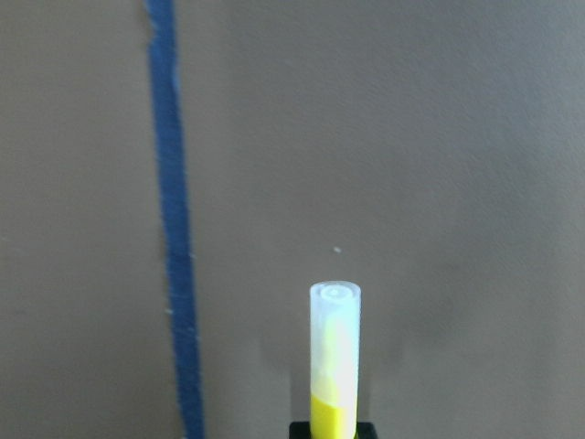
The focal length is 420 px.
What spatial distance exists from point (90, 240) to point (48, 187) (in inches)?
0.91

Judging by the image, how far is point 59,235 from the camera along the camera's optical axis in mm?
154

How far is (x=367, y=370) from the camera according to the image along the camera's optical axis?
0.16m

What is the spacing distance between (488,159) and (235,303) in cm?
10.4

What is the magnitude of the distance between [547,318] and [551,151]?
0.06 metres

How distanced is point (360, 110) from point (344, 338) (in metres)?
0.07

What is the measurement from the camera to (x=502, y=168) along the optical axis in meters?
0.15

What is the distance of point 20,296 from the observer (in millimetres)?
159

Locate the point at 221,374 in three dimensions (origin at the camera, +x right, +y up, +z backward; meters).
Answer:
(-0.028, -0.061, -0.164)

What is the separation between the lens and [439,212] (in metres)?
0.15

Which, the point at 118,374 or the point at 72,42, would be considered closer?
the point at 72,42

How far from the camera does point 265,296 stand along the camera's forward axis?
0.16 metres

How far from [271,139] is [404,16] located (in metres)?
0.06

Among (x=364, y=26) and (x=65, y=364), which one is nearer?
(x=364, y=26)

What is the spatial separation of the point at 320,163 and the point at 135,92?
67mm

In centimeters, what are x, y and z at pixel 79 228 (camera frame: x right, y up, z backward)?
(-7.8, -0.4, -15.4)

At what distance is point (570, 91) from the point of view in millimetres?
142

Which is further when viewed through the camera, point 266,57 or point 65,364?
point 65,364

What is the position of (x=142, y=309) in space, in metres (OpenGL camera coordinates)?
(-0.057, -0.035, -0.160)

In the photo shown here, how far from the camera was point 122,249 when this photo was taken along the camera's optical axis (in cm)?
15.5

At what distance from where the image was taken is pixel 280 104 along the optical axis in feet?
0.47
